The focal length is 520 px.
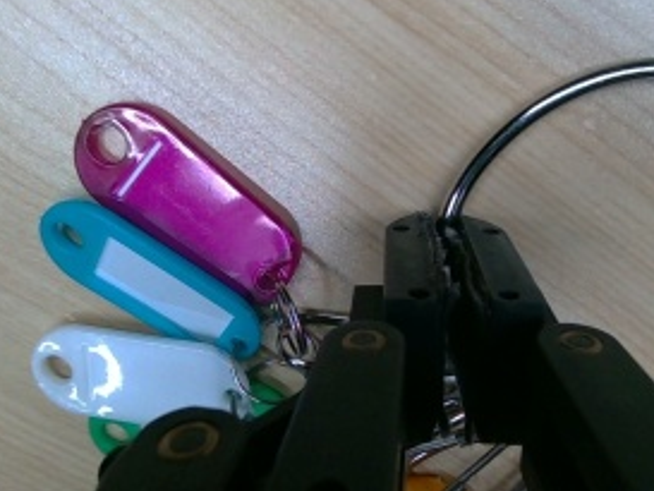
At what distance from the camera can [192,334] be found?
110 millimetres

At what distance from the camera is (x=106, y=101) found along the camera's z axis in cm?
10.2

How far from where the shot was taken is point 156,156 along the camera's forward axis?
101 mm

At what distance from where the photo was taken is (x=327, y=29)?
92 mm

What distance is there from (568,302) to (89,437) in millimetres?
114

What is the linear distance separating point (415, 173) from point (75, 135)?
0.065m

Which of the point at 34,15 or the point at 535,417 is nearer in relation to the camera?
the point at 535,417

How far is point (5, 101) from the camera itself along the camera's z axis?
0.105 m

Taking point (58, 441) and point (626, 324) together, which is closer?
point (626, 324)

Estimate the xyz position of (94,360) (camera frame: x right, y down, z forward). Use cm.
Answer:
(-4.8, 2.4, 11.5)

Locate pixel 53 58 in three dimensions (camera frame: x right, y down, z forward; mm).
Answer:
(-49, -34, 101)

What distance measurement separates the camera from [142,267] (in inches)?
4.15

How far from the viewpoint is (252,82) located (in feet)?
0.318

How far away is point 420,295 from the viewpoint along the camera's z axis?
0.244 ft

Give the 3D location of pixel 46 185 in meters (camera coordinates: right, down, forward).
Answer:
(-0.054, -0.012, 0.110)

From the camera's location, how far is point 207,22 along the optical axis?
9.5cm

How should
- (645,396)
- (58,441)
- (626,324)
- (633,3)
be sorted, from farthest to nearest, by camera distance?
(58,441)
(626,324)
(633,3)
(645,396)

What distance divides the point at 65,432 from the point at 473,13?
128 millimetres

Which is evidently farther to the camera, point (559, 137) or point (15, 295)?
point (15, 295)

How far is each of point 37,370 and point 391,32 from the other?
10.2 cm

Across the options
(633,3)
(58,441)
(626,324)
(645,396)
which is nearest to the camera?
(645,396)

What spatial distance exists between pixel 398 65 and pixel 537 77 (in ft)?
0.083

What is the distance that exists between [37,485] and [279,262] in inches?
3.52
